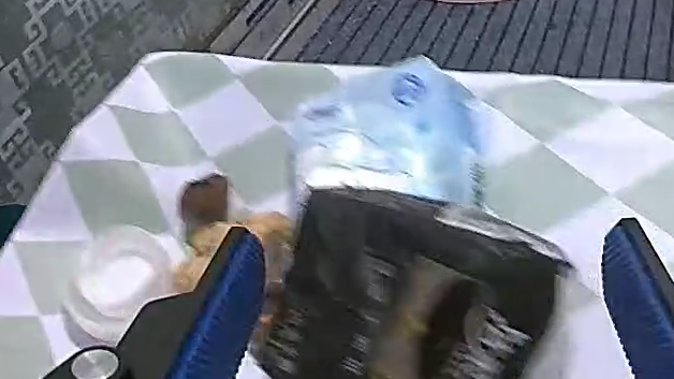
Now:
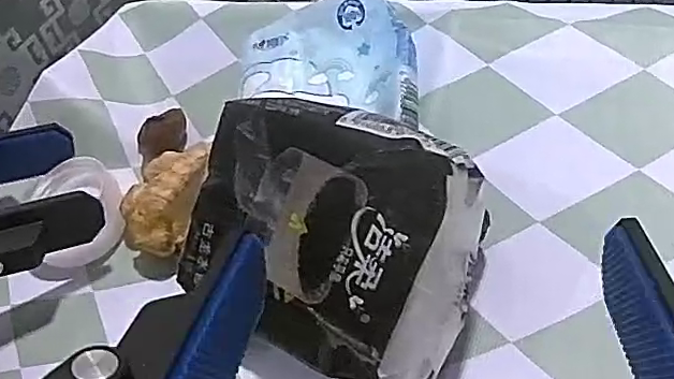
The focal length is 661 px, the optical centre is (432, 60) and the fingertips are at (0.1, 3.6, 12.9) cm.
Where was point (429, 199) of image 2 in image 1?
[539, 297]
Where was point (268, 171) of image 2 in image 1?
[368, 265]
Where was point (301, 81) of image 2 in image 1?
[360, 156]
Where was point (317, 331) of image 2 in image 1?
out of view
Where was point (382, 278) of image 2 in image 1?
[502, 373]
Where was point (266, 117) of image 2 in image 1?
[362, 211]
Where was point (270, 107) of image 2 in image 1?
[365, 200]
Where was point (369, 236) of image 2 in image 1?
[482, 332]
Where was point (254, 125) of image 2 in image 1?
[348, 218]
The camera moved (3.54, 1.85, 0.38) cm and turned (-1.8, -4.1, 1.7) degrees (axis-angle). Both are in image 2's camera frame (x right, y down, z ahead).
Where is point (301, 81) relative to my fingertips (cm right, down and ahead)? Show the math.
In image 1: (360, 156)
Lens distortion: small
Corrected for the turn = (360, 156) rotated by (1.8, 4.1, -1.7) degrees = (410, 136)
Parallax in x = 410 - 301 = 109 px
Pixels from centre = 410 - 432 = -22 px
Depth = (focal length * move right - pixels from centre * move ahead) / parallax = (661 * 3.54 - (-22) * 0.38) / 109 = (2339.94 - (-8.36)) / 109 = 2348.3 / 109 = 21.5 cm
Right of the camera = (x - centre x) * depth / focal length = (301 - 432) * 21.5 / 661 = -4.3 cm
Down from the camera = (y - centre y) * depth / focal length = (81 - 60) * 21.5 / 661 = 0.7 cm
From the fingertips = (right, down, depth) - fingertips = (-4.3, 0.7, 21.5) - (0.1, 3.6, 12.9) = (-4.4, -2.9, 8.6) cm
If I closed now, would that point be between the fingertips? no
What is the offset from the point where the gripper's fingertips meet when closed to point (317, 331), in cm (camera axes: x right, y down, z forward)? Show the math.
In image 1: out of view, so can't triangulate
Estimated depth ~ 12.8 cm
Right of the camera ~ -2.4 cm
Down from the camera ~ 5.6 cm
From the fingertips = (right, down, depth) - fingertips = (-2.4, 5.6, 12.8) - (0.1, 3.6, 12.9) = (-2.5, 2.0, -0.1) cm
If I closed now, would that point be between the fingertips? no
